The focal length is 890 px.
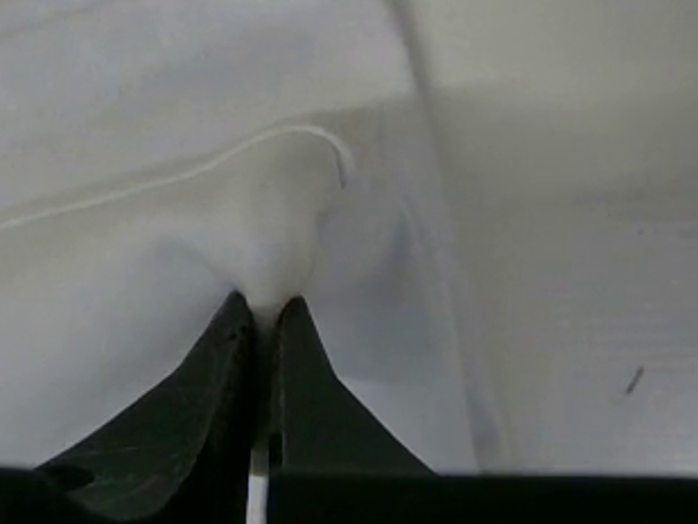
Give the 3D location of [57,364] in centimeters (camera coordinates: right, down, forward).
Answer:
(-7.4, 2.6, 22.4)

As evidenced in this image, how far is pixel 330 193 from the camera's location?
0.21 m

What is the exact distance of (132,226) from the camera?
214mm

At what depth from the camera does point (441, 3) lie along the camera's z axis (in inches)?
7.90

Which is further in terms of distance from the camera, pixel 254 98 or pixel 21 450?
pixel 21 450

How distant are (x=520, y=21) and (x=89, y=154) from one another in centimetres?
10.7

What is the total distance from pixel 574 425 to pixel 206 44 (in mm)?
126

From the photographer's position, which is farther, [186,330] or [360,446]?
[186,330]

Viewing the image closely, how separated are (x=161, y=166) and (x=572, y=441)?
11.8cm

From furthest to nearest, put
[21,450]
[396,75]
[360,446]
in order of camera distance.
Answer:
[21,450] → [396,75] → [360,446]

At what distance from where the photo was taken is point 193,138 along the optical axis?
0.693 ft

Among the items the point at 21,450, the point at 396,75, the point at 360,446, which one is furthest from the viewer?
the point at 21,450

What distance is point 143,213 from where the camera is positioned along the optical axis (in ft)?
0.70

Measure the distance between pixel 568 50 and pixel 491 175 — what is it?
33 mm

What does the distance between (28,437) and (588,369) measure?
0.14 metres

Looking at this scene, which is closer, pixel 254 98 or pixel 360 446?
pixel 360 446

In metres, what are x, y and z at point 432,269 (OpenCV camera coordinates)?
(0.019, 0.002, 0.210)

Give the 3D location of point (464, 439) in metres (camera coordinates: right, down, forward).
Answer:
(0.027, 0.042, 0.217)

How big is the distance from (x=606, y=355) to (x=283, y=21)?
10.8cm

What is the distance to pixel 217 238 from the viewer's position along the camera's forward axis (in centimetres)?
21.0

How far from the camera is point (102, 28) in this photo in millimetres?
208

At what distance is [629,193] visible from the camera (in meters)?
0.20

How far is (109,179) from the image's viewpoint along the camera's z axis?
0.704 ft
